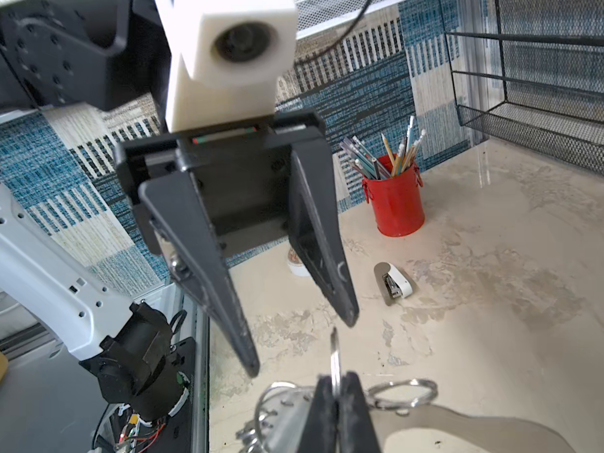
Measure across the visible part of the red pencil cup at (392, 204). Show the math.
Actual size ≈ 8.3 cm
Endpoints: (374, 210), (419, 196)
Apparent size = √((419 − 374)² + (210 − 196)²) = 47 px
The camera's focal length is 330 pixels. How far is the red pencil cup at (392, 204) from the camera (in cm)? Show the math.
Distance = focal length × actual size ÷ apparent size = 330 × 8.3 ÷ 47 = 58.3 cm
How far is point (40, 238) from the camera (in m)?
0.352
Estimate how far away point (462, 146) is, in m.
0.866
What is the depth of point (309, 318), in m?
0.523
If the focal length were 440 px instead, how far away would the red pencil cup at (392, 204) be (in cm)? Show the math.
Distance = focal length × actual size ÷ apparent size = 440 × 8.3 ÷ 47 = 77.7 cm
